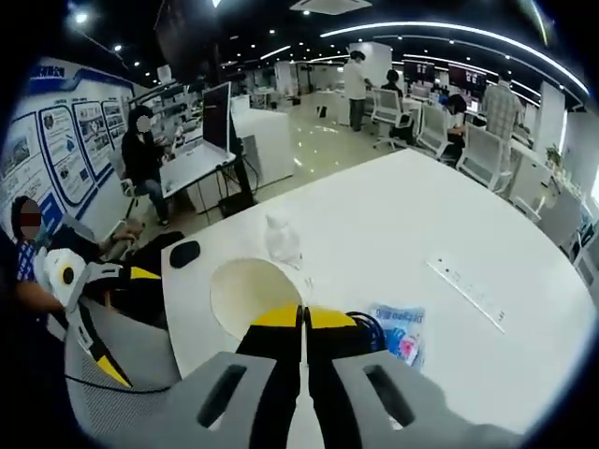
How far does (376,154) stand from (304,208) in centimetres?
254.9

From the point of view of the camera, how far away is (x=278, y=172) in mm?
2174

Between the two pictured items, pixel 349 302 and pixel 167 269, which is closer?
pixel 349 302

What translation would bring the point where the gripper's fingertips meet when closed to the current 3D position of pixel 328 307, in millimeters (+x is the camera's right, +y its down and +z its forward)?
(37, 108, 219)

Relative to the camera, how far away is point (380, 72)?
368.5cm

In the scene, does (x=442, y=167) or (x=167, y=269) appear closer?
(x=167, y=269)

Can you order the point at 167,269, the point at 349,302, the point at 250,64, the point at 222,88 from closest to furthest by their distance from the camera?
the point at 349,302, the point at 167,269, the point at 222,88, the point at 250,64

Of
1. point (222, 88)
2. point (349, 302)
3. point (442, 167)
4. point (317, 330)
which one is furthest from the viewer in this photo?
point (442, 167)

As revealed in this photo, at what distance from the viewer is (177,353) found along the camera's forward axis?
269 millimetres

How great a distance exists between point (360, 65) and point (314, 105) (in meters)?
2.77

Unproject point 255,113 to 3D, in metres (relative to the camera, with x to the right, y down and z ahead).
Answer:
(-0.574, -1.275, 2.054)

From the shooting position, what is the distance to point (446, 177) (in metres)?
0.66

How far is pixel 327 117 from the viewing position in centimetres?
464.5

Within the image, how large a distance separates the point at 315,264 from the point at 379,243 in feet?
0.54

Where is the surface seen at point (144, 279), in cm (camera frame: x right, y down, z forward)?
(-21.7, 8.0, 19.7)

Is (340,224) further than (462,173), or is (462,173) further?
(462,173)

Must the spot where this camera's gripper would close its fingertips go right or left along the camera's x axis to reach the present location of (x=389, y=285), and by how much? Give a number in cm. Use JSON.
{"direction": "right", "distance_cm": 16.6}

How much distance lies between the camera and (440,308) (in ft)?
0.98

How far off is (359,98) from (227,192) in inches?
105.78

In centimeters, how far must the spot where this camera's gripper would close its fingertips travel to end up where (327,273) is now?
28.6

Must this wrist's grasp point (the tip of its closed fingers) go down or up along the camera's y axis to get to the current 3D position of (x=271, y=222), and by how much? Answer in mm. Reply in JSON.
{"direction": "up", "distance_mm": 54}

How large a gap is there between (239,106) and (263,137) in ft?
3.75

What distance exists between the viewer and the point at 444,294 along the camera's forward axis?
12.61 inches

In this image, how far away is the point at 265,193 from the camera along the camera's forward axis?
6.884 ft

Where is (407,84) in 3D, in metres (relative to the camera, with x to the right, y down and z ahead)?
(1.820, -2.384, 2.487)

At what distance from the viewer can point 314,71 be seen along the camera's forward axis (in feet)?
15.03

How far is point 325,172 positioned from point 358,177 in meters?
1.70
